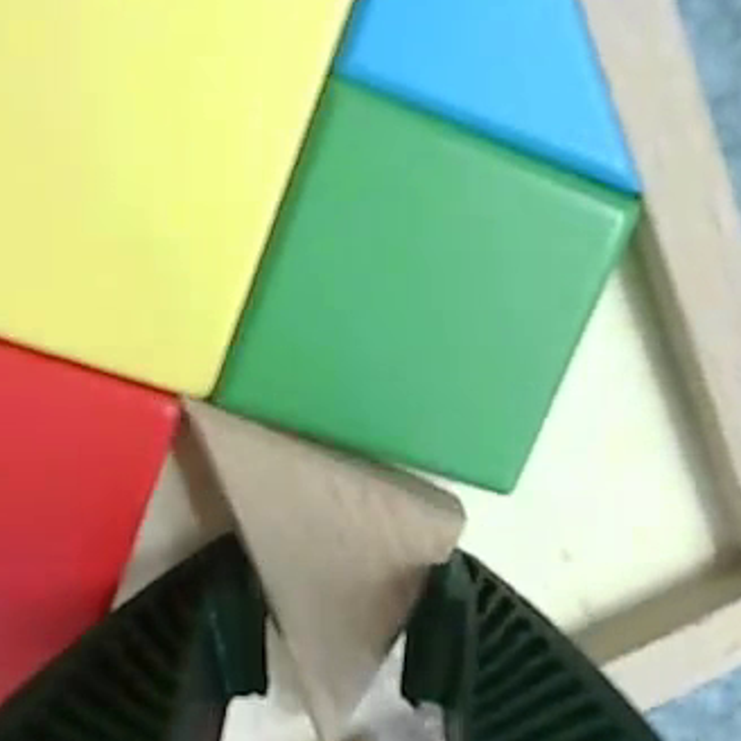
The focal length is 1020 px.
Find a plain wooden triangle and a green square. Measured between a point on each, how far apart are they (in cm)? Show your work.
Plain wooden triangle: pixel (342, 534), depth ~ 11.5 cm
Green square: pixel (437, 267), depth ~ 10.7 cm
Gap across the image ~ 3.1 cm
Depth gap = 11.5 - 10.7 = 0.8 cm
Distance = sqrt(gap across the image**2 + depth gap**2) = sqrt(3.1**2 + 0.8**2) = 3.2 cm
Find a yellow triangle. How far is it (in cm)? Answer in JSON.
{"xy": [21, 132], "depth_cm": 9.7}
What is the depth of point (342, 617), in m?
0.12
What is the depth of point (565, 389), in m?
0.12
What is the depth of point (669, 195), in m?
0.11
